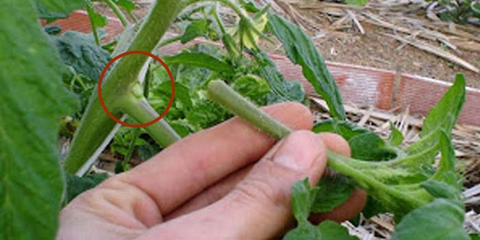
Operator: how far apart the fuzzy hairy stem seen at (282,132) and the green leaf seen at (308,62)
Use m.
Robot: 0.044 metres
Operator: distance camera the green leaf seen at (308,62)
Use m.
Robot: 0.562 metres
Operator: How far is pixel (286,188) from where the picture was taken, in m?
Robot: 0.502 metres
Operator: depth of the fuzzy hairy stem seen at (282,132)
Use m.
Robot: 0.538 metres
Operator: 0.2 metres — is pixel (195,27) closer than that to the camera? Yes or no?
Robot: no
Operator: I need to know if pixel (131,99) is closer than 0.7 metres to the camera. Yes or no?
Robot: yes
